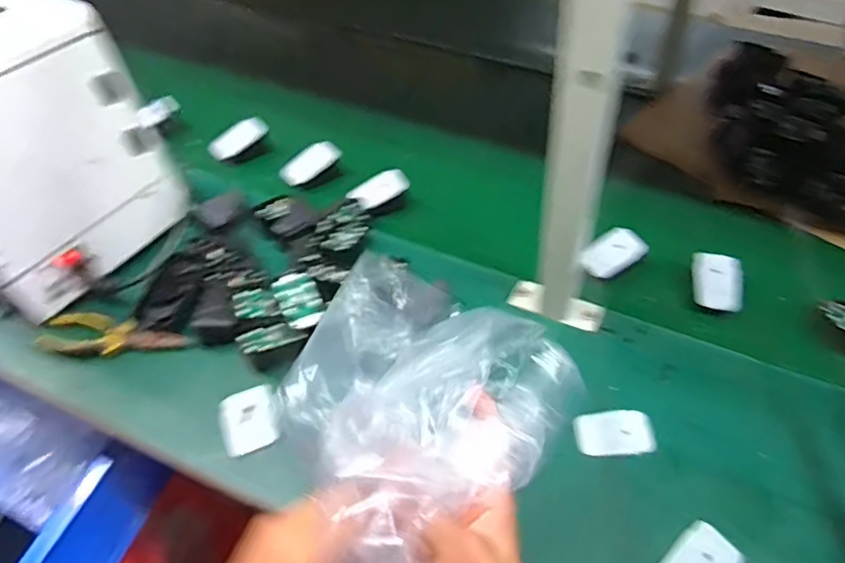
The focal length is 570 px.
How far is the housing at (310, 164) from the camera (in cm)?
79.5
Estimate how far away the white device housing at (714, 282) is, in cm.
68.1
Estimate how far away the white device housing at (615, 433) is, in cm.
56.1
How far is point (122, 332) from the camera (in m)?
0.61
